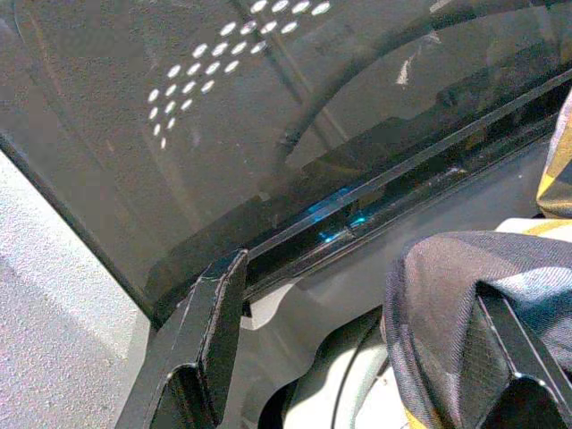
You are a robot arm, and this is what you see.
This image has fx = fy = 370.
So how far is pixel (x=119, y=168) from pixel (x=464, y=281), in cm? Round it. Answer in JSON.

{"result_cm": 22}

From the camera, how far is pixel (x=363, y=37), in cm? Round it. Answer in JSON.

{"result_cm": 24}

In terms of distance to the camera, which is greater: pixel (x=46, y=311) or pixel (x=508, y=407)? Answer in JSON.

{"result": "pixel (x=46, y=311)"}

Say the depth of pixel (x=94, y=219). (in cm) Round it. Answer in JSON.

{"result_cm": 24}

